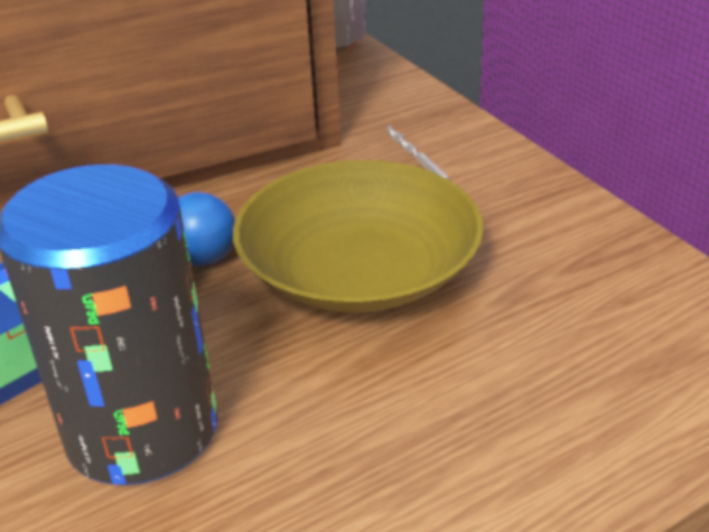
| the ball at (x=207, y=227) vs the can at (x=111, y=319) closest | The can |
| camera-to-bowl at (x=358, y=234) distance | 557 millimeters |
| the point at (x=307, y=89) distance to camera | 599 millimeters |
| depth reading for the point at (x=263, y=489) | 416 millimeters |
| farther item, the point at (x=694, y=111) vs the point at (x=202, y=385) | The point at (x=694, y=111) |
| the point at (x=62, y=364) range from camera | 379 millimeters |
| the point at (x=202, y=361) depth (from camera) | 414 millimeters |
